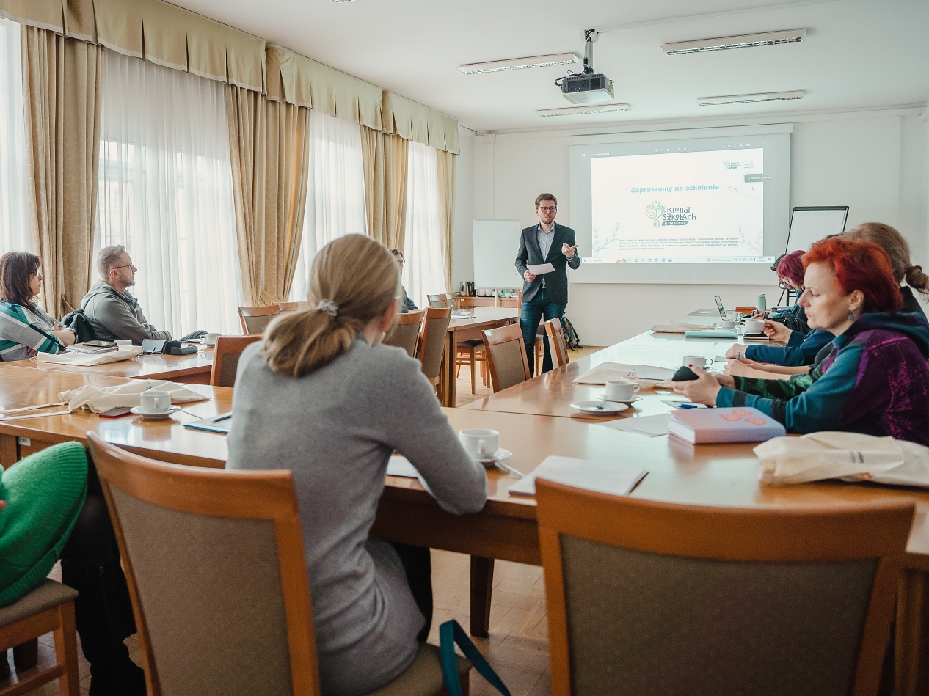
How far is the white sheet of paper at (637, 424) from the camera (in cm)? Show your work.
Opposite edges: (603, 425), (669, 417)
Real size ≈ 15.6 cm
Apparent size = sqrt((669 - 603)^2 + (425 - 417)^2) = 66 px
Focal length ≈ 770 px
Depth = focal length * real size / apparent size = 770 * 15.6 / 66 = 182.0 cm
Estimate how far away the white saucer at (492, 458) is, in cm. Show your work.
Opposite edges: (474, 459), (512, 453)
Real size ≈ 7.5 cm
Apparent size = sqrt((512 - 474)^2 + (459 - 453)^2) = 38 px
Depth = focal length * real size / apparent size = 770 * 7.5 / 38 = 152.0 cm
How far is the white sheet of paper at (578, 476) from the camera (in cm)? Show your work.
Opposite edges: (523, 476), (643, 477)
Real size ≈ 21.6 cm
Apparent size = sqrt((643 - 523)^2 + (477 - 476)^2) = 120 px
Depth = focal length * real size / apparent size = 770 * 21.6 / 120 = 138.6 cm
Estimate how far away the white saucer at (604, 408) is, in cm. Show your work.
Opposite edges: (570, 407), (631, 407)
Real size ≈ 15.5 cm
Apparent size = 631 - 570 = 61 px
Depth = focal length * real size / apparent size = 770 * 15.5 / 61 = 195.7 cm
